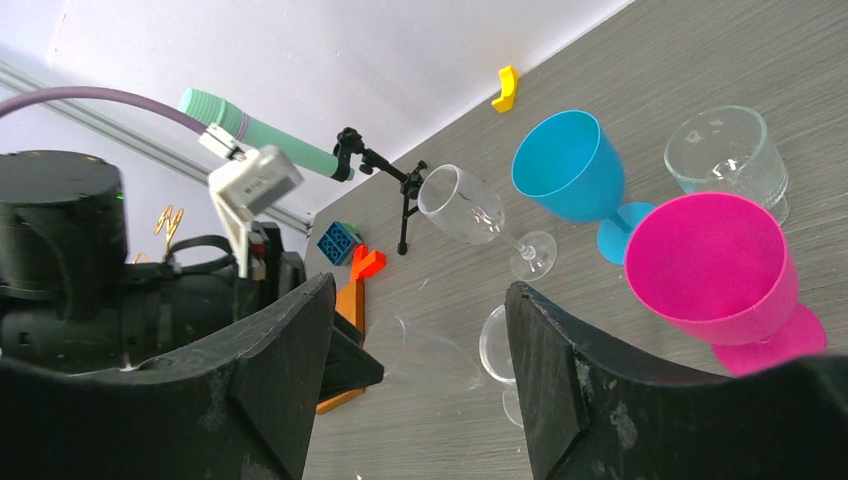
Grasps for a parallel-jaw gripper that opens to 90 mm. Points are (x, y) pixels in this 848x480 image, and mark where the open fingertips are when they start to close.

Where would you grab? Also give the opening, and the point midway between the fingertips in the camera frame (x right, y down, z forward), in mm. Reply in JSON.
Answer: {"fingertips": [[672, 332], [802, 261]], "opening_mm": 90, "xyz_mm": [209, 39, 292]}

